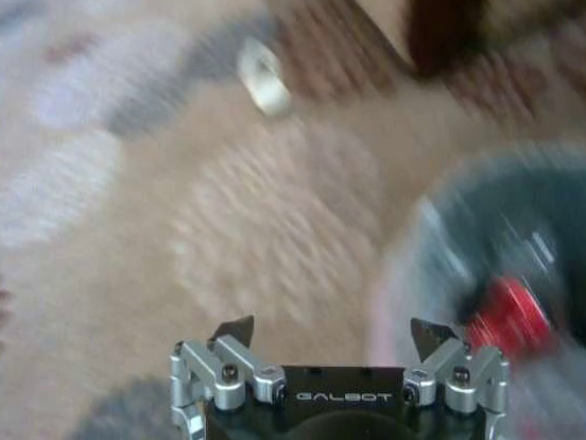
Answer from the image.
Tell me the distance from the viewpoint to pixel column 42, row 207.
Around 35.2 inches
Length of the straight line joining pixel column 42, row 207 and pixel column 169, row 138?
Around 12.9 inches
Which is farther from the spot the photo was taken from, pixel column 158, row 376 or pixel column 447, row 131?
Pixel column 447, row 131
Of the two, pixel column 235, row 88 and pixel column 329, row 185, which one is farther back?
Pixel column 235, row 88
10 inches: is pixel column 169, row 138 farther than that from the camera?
Yep
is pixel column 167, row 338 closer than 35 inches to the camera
Yep
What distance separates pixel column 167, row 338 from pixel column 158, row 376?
Around 2.2 inches
